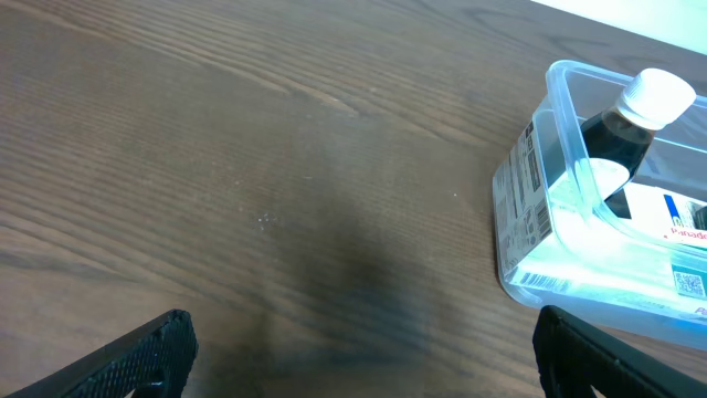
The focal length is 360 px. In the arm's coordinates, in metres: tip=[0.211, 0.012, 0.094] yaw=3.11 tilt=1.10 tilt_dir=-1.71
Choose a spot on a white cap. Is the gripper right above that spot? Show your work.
White cap: pixel (658, 95)
Where the gripper would land: (310, 390)
Error right in the image: about 0.163 m
Error up in the image: about 0.129 m
Image right, in the arm's axes = (cos(yaw), sin(yaw)) = (cos(3.11), sin(3.11)) = (-1.000, 0.032)
Image up, in the arm's axes = (-sin(yaw), cos(yaw)) = (-0.032, -1.000)
Move = error right * image right + error up * image up = 0.163 * (-1.000, 0.032) + 0.129 * (-0.032, -1.000) = (-0.167, -0.124) m
Target = tip + move = (0.211, 0.012) + (-0.167, -0.124) = (0.044, -0.112) m
Distance to move = sqrt((-0.167)^2 + (-0.124)^2) = 0.208 m
Lined up (within 0.02 m)? 0.208 >= 0.02, so no
